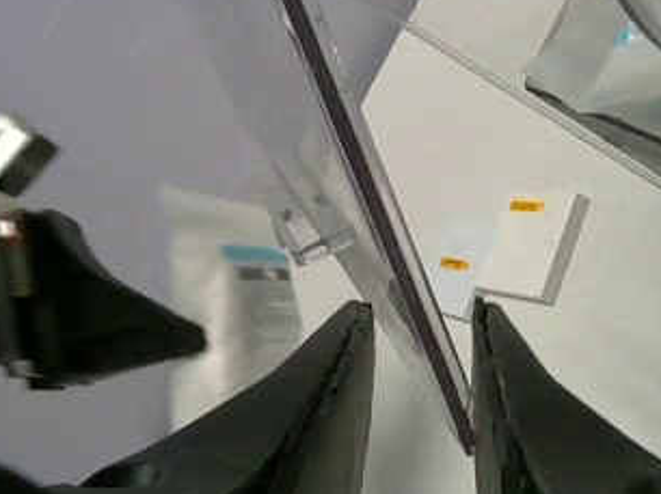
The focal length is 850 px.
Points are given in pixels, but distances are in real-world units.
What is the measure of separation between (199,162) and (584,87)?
2.250 feet

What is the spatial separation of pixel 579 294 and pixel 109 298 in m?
0.286

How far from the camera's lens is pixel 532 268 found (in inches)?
22.33

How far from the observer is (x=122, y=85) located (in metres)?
0.926

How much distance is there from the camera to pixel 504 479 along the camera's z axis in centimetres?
8.2

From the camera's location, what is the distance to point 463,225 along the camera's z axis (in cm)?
68.0

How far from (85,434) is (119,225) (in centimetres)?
25.6

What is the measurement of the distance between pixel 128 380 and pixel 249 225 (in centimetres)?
54.7

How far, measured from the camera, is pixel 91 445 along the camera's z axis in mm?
1042

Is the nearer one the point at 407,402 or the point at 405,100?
the point at 407,402

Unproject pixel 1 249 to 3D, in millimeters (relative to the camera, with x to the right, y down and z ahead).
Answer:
(-180, 1, 499)

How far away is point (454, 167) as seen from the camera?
0.728 m

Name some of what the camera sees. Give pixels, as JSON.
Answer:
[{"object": "clear panel", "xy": [288, 18]}]

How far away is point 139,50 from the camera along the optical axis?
3.020 ft

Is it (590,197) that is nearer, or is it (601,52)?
(601,52)

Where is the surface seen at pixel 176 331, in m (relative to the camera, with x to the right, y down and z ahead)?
(-0.089, 0.049, 0.518)

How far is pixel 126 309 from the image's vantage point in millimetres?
515
